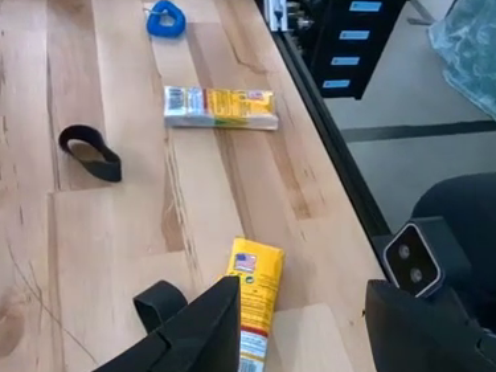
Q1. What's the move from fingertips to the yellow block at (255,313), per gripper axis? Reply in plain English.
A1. That's 16 mm left, 82 mm down and 132 mm forward.

